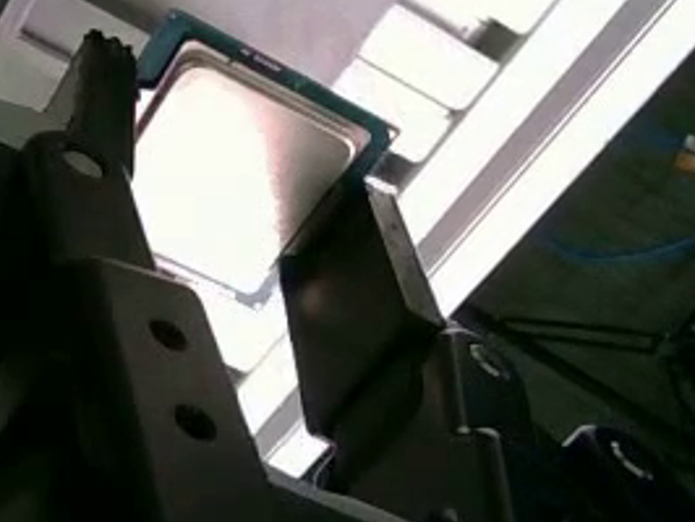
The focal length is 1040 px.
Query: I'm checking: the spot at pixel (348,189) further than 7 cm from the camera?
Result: Yep.
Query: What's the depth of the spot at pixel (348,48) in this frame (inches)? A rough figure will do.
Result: The spot at pixel (348,48) sits about 9 in away.
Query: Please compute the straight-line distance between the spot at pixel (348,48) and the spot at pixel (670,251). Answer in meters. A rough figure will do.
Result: About 1.25 m apart.
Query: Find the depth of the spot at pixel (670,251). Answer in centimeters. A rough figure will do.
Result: Roughly 142 cm.
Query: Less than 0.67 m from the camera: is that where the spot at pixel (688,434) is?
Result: Nope.
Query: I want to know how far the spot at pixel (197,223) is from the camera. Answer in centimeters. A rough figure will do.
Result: I'd say 15 cm.
